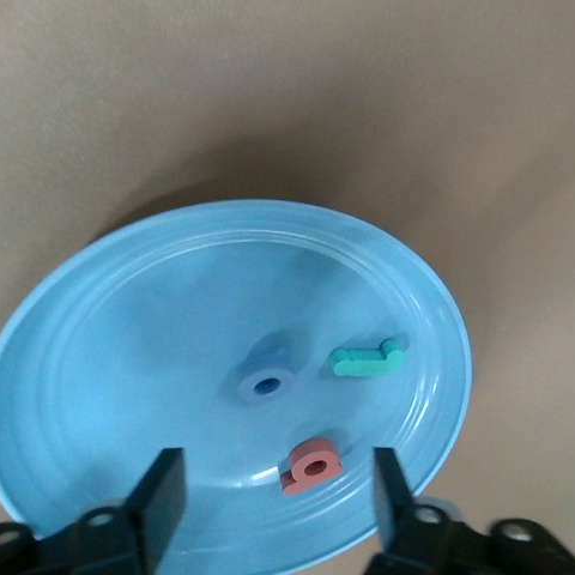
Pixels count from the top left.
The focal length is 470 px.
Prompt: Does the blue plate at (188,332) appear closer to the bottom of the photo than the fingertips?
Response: No.

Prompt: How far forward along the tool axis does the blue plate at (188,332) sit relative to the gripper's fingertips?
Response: 2.5 centimeters.

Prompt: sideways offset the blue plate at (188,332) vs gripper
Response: 3.7 centimeters left, roughly.

